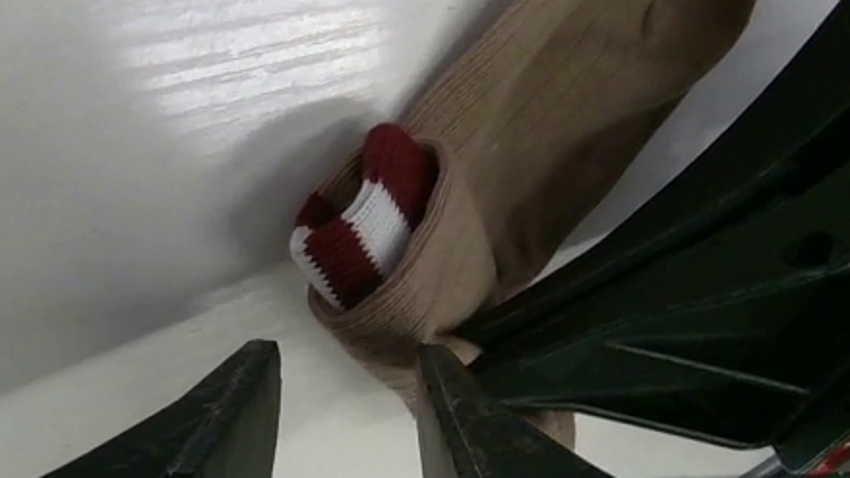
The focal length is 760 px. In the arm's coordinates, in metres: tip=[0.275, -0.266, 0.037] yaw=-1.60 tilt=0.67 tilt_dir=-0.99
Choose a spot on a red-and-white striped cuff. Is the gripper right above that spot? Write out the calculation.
Red-and-white striped cuff: pixel (345, 250)
Where the gripper would land: (321, 331)
Gap right in the picture: about 0.005 m
Gap up in the picture: about 0.018 m
Picture right, in the arm's axes = (cos(yaw), sin(yaw)) = (cos(-1.60), sin(-1.60)) = (-0.029, -1.000)
Picture up, in the arm's axes = (-sin(yaw), cos(yaw)) = (1.000, -0.029)
Move = gap right * picture right + gap up * picture up = 0.005 * (-0.029, -1.000) + 0.018 * (1.000, -0.029) = (0.018, -0.006) m
Goal = tip + move = (0.275, -0.266) + (0.018, -0.006) = (0.293, -0.272) m
Distance to move = sqrt(0.018^2 + (-0.006)^2) = 0.019 m
Lined up (within 0.02 m)? 0.019 < 0.02, so yes
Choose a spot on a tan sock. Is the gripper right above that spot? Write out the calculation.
Tan sock: pixel (545, 111)
Where the gripper would land: (321, 331)
Gap right in the picture: about 0.070 m
Gap up in the picture: about 0.030 m
Picture right, in the arm's axes = (cos(yaw), sin(yaw)) = (cos(-1.60), sin(-1.60)) = (-0.029, -1.000)
Picture up, in the arm's axes = (-sin(yaw), cos(yaw)) = (1.000, -0.029)
Move = gap right * picture right + gap up * picture up = 0.070 * (-0.029, -1.000) + 0.030 * (1.000, -0.029) = (0.028, -0.071) m
Goal = tip + move = (0.275, -0.266) + (0.028, -0.071) = (0.303, -0.337) m
Distance to move = sqrt(0.028^2 + (-0.071)^2) = 0.076 m
Lined up (within 0.02 m)? 0.076 >= 0.02, so no
